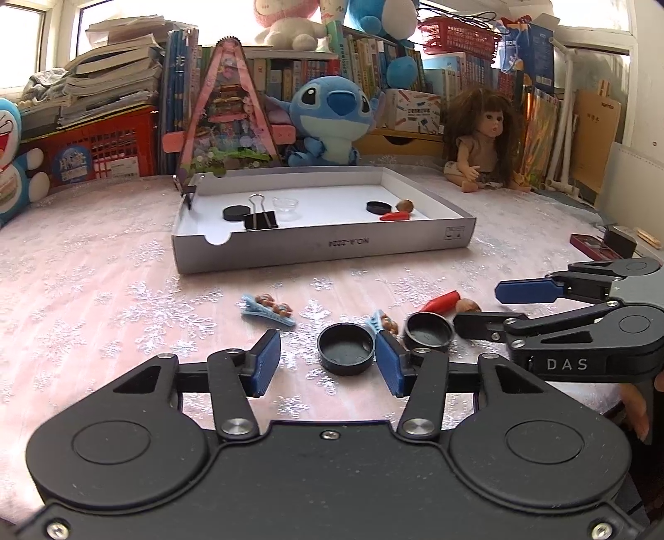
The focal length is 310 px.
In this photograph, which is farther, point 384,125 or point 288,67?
point 384,125

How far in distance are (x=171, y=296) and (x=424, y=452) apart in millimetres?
211

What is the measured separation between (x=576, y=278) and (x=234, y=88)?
1.633 ft

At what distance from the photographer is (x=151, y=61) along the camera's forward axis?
1.290 ft

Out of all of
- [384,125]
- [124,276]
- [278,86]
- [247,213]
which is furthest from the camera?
[384,125]

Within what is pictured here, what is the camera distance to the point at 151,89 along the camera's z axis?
1.368ft

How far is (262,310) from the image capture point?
196mm

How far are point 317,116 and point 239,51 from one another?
0.547 ft

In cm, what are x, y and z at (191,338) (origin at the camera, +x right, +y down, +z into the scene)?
(-8.7, 4.8, 17.7)

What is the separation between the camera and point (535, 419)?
0.05m

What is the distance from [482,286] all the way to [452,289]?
34 mm

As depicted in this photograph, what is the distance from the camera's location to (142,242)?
27.7 centimetres

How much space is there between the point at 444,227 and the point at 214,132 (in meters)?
0.37

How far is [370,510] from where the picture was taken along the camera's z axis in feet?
0.13

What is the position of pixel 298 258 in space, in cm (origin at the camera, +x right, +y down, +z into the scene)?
(-2.7, -0.3, 25.9)

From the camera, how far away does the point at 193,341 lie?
17.5cm

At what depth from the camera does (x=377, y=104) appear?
55.1 centimetres

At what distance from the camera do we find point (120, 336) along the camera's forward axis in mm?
165

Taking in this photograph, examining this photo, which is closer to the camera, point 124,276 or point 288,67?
point 124,276

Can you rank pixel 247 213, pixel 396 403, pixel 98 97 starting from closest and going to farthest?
pixel 396 403
pixel 247 213
pixel 98 97

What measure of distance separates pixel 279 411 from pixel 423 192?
342 mm

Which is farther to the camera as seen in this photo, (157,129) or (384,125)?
(384,125)

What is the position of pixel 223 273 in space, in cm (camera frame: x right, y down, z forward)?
(-8.7, 0.9, 24.3)
